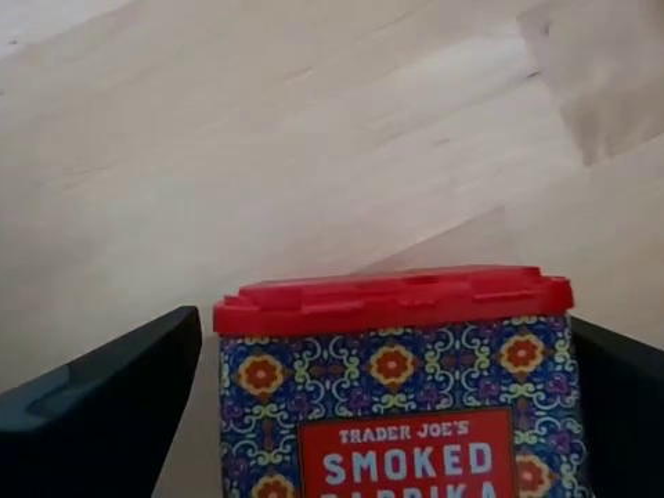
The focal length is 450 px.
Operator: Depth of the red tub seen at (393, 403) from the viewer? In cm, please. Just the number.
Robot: 7.9
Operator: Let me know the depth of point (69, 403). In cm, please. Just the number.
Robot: 5.9
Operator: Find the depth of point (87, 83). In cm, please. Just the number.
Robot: 12.6
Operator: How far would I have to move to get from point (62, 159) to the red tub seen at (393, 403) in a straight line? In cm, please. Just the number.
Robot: 11.2
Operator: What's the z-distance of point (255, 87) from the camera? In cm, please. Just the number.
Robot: 12.6
